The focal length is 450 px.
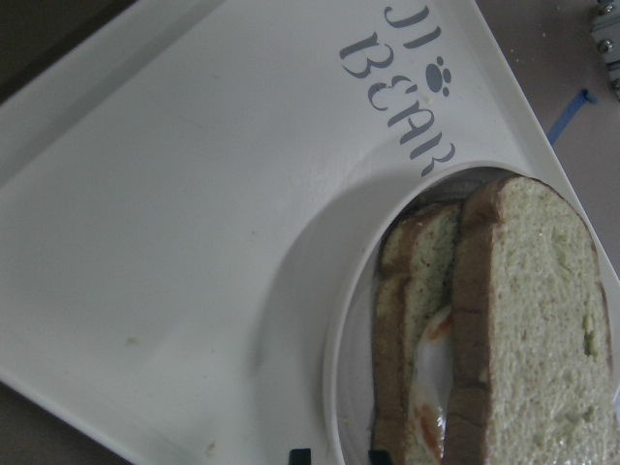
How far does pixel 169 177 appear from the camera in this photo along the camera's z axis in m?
0.173

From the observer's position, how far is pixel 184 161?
176mm

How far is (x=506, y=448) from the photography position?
17.8cm

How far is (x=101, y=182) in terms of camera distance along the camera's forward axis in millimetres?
160

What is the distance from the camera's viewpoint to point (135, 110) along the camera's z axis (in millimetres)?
166

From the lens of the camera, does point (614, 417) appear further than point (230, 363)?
Yes

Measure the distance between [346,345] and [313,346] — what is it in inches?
0.60

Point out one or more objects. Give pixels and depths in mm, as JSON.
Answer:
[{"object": "sandwich", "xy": [542, 319], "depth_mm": 204}]

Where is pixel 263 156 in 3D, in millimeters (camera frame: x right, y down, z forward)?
(-20, -34, 194)

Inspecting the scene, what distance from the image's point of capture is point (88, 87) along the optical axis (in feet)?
0.509

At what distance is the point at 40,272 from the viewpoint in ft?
0.493

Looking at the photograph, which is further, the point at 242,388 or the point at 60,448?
the point at 242,388

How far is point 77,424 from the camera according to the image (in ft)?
0.492

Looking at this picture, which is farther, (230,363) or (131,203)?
(230,363)

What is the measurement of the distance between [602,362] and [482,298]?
92 millimetres

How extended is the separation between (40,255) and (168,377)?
64mm

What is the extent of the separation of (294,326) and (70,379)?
0.090m

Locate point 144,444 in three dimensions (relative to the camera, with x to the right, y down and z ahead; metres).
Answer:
(-0.060, 0.076, 0.164)
